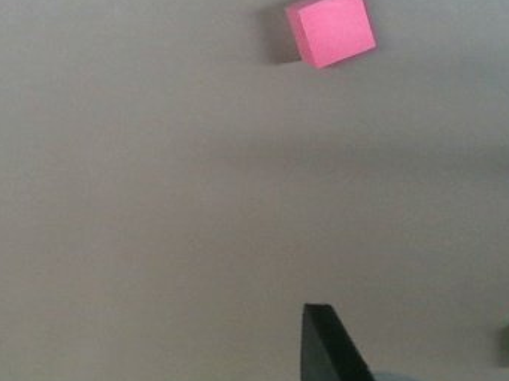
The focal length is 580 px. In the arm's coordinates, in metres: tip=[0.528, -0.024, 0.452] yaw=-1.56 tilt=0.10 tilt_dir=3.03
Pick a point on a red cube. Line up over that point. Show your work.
Red cube: pixel (332, 27)
Spot straight below the gripper: (164, 94)
Gap right in the picture ≈ 0.159 m
Gap up in the picture ≈ 0.070 m
Picture right, in the arm's axes = (cos(yaw), sin(yaw)) = (cos(-1.56), sin(-1.56)) = (0.011, -1.000)
Picture up, in the arm's axes = (-sin(yaw), cos(yaw)) = (1.000, 0.011)
Move = gap right · picture right + gap up · picture up = 0.159 · (0.011, -1.000) + 0.070 · (1.000, 0.011) = (0.072, -0.158) m
Goal = tip + move = (0.528, -0.024) + (0.072, -0.158) = (0.600, -0.182) m
Distance to move = √(0.072² + (-0.158)²) = 0.174 m
Already lined up (within 0.02 m)? 0.174 ≥ 0.02, so no
